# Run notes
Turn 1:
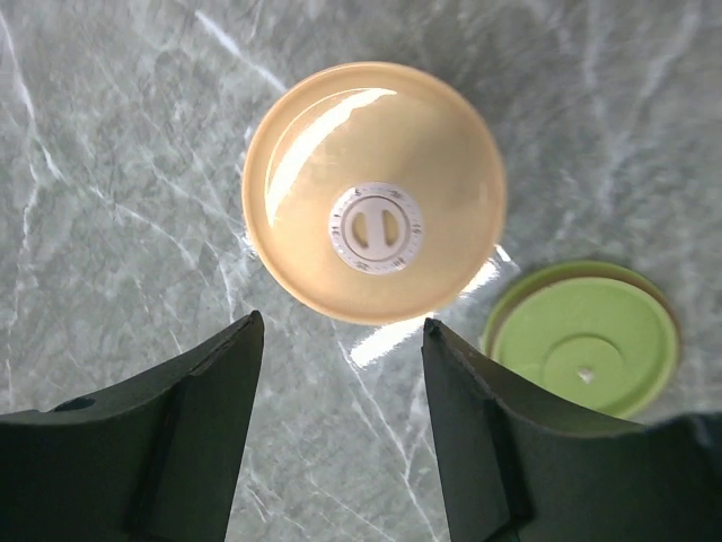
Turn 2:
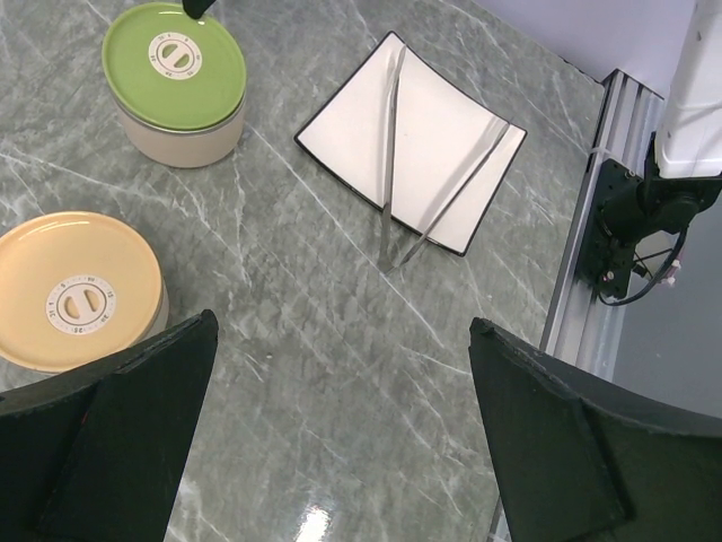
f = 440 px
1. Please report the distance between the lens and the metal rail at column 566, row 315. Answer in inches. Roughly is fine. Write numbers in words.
twenty inches
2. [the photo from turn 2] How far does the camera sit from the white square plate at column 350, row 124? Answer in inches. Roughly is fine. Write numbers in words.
nineteen inches
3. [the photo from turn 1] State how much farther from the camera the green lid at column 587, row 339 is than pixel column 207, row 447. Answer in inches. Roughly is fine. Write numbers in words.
seven inches
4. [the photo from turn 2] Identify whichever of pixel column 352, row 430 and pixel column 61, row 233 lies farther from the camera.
pixel column 352, row 430
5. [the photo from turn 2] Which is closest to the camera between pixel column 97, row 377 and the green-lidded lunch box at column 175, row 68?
pixel column 97, row 377
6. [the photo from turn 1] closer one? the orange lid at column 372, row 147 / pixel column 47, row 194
the orange lid at column 372, row 147
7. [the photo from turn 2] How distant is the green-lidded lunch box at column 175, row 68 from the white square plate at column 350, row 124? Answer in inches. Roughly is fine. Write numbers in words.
seven inches
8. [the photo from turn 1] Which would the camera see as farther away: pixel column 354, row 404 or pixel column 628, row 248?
pixel column 354, row 404
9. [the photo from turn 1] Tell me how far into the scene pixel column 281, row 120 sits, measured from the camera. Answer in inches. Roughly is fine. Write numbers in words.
seven inches
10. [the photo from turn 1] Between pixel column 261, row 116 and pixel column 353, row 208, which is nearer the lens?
pixel column 353, row 208
